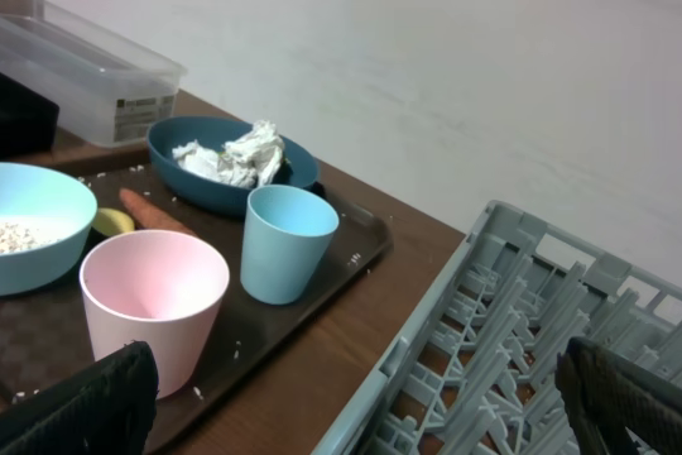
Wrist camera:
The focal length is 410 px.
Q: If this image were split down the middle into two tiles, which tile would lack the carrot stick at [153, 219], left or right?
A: Right
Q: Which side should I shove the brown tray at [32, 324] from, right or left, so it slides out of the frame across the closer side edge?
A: Right
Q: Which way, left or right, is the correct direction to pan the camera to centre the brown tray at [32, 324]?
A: Left
